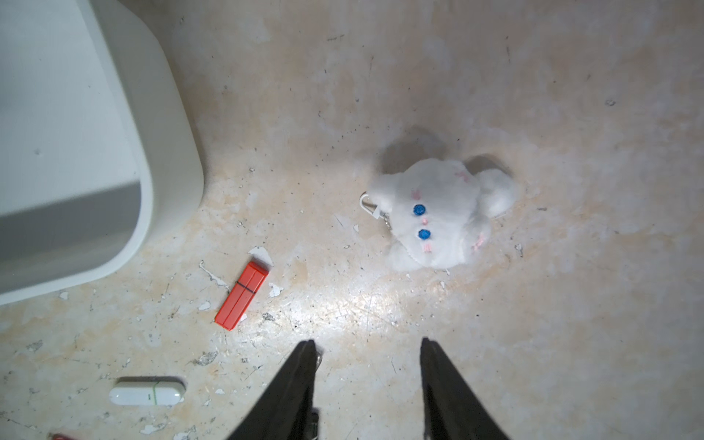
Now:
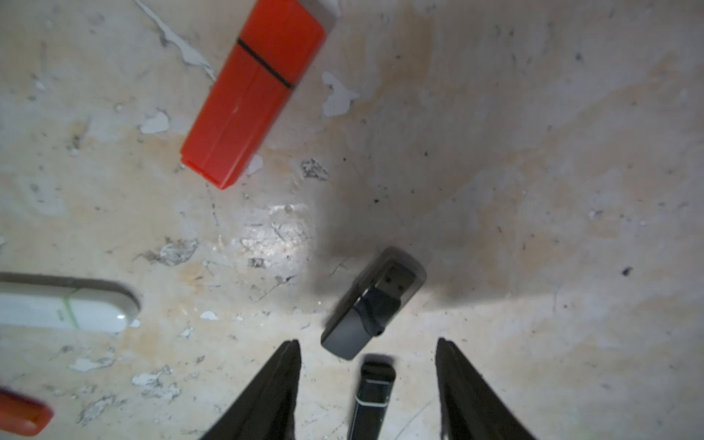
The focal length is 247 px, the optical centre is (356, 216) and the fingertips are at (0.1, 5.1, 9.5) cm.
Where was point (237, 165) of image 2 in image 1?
[236, 321]
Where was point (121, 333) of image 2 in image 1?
[173, 406]
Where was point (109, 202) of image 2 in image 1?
[180, 338]
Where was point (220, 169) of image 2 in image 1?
[229, 323]
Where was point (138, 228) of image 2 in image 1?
[191, 349]
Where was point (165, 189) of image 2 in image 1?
[205, 330]
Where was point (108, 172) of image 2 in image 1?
[182, 326]
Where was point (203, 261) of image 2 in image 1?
[219, 361]
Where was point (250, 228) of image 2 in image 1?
[241, 344]
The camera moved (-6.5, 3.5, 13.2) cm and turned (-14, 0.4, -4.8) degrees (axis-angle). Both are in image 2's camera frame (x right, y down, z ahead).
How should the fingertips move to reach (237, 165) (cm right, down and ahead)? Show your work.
Match in image 1: (236, 321)
Lens distortion: small, but non-square pixels can throw off triangulation
Estimated depth ≈ 7.7 cm
Right of the camera = (x - centre x) * depth / focal length = (237 - 356) * 7.7 / 247 = -3.7 cm
Down from the camera = (y - centre y) * depth / focal length = (165 - 216) * 7.7 / 247 = -1.6 cm
Offset = (right, down, depth) - fingertips = (-3.7, -1.6, 7.7) - (0.1, 5.1, 9.5) = (-3.8, -6.7, -1.8) cm
Between the fingers? no
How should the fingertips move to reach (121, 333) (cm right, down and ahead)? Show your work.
Match in image 1: (173, 406)
Lens distortion: small
Without the rotation = (173, 406) rotated by (14, -0.4, 4.8) degrees = (183, 311)
Shift in x = 183 - 121 = 62 px
Pixels from centre = 183 - 356 = -173 px
Depth = (focal length * move right - pixels from centre * move ahead) / shift = (247 * (-6.5) - (-173) * 13.2) / 62 = (-1605.5 - (-2283.6)) / 62 = 678.1 / 62 = 10.9 cm
Right of the camera ≈ -10.4 cm
Down from the camera ≈ 4.8 cm
Offset = (right, down, depth) - fingertips = (-10.4, 4.8, 10.9) - (0.1, 5.1, 9.5) = (-10.5, -0.3, 1.4) cm
Between the fingers? no
